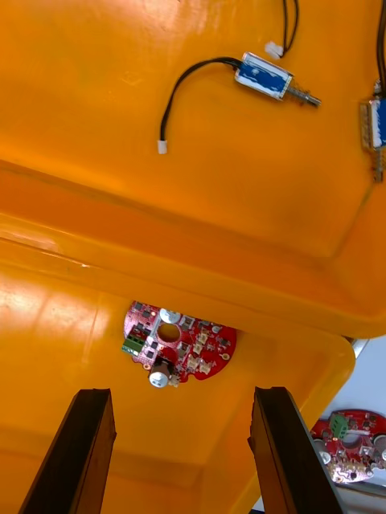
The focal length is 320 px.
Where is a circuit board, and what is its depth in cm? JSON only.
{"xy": [199, 348], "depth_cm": 24.9}
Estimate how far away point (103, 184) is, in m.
0.217
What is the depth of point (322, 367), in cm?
19.9
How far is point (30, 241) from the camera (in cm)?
16.5
